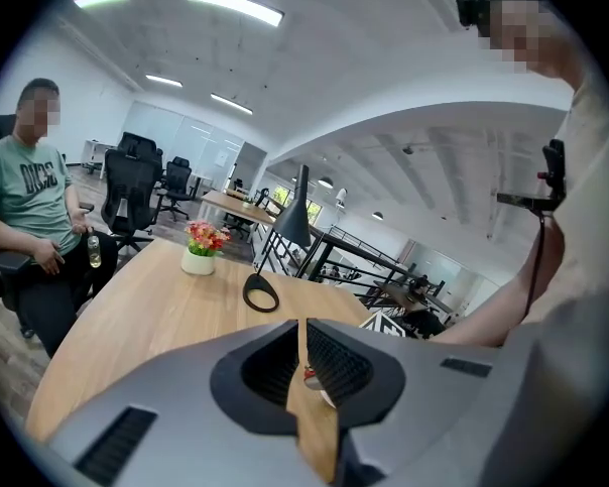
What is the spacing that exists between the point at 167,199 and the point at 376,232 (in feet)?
22.501

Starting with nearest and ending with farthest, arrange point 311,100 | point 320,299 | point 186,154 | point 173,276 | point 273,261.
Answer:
point 173,276
point 320,299
point 273,261
point 311,100
point 186,154

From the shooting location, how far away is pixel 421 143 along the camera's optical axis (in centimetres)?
218.7

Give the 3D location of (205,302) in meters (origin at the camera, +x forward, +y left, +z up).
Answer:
(0.396, 0.301, -0.183)

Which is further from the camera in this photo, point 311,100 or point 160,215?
point 311,100

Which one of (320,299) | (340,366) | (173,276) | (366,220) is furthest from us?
(366,220)

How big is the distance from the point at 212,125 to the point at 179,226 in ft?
12.341

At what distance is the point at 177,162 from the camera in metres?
2.247

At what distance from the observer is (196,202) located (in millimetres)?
3682

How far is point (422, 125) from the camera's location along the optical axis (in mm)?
806

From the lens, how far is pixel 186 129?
319.8 cm

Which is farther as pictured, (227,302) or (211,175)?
(211,175)

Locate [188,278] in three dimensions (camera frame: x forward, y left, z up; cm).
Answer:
(44.0, 40.0, -12.3)

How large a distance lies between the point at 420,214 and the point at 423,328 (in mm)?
4364

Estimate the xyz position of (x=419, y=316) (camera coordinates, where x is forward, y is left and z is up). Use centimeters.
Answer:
(202.8, -190.4, -120.1)

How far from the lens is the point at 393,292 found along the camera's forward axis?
187.4 cm

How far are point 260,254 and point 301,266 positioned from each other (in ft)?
3.977

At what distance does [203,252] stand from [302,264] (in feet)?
3.354

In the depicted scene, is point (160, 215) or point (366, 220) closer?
point (160, 215)

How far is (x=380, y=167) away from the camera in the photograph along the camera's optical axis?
3911 mm

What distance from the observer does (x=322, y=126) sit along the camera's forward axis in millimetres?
2098

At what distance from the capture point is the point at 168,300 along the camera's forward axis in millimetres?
323

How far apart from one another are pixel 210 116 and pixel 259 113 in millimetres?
1561
